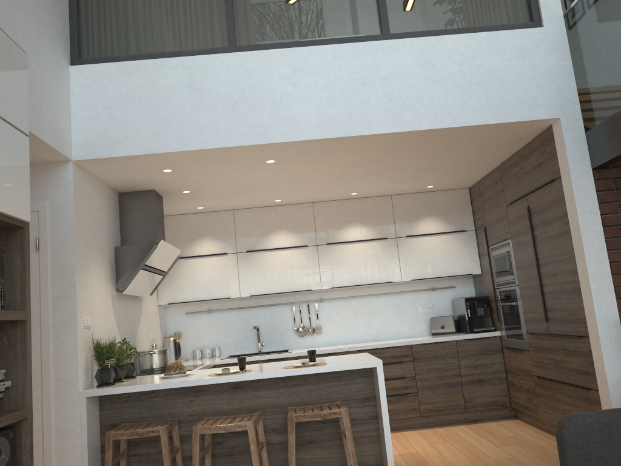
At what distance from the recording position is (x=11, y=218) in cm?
220

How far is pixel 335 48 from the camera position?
389cm

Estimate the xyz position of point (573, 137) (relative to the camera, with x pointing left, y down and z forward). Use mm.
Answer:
(-1867, -678, 3819)

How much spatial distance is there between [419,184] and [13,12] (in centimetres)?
380

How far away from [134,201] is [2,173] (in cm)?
254

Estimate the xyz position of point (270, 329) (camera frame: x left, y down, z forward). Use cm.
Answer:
(44, 106, 593)

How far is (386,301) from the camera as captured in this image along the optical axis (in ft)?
19.7

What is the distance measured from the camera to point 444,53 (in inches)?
154

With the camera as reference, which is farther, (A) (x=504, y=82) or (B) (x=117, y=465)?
(A) (x=504, y=82)

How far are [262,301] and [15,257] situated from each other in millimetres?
3812

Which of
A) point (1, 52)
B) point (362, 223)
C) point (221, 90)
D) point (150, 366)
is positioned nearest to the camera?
point (1, 52)

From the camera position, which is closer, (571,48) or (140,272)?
(571,48)

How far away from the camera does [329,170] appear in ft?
15.2

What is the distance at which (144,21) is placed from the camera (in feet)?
12.9

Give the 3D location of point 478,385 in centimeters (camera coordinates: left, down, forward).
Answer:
(-166, 150, 530)

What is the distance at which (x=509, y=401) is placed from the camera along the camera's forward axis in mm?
5288

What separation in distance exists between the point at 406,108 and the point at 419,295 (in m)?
2.76

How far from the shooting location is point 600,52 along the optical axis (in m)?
3.64

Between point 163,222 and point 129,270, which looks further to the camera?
point 163,222

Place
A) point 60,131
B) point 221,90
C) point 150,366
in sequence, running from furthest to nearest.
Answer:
point 150,366, point 221,90, point 60,131

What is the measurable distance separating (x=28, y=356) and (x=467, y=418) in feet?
14.1

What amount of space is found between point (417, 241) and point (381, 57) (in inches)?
95.6

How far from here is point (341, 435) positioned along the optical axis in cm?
360
